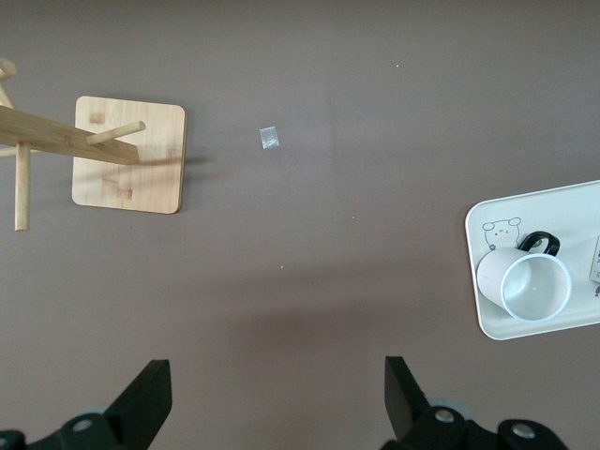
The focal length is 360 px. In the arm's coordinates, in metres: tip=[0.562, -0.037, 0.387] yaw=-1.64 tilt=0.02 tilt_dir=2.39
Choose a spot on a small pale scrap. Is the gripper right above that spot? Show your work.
Small pale scrap: at (269, 138)
Going straight down, the gripper lands at: (300, 243)
Error right in the image ~ -0.043 m
Error up in the image ~ 0.157 m
Image right, in the arm's axes = (cos(yaw), sin(yaw)) = (cos(-1.64), sin(-1.64)) = (-0.069, -0.998)
Image up, in the arm's axes = (-sin(yaw), cos(yaw)) = (0.998, -0.069)
Move = error right * image right + error up * image up = -0.043 * (-0.069, -0.998) + 0.157 * (0.998, -0.069) = (0.160, 0.032) m
Goal = tip + move = (0.562, -0.037) + (0.160, 0.032) = (0.722, -0.005) m
Length of the move = sqrt(0.160**2 + 0.032**2) = 0.163 m
Lined up (within 0.02 m)? 0.163 >= 0.02, so no
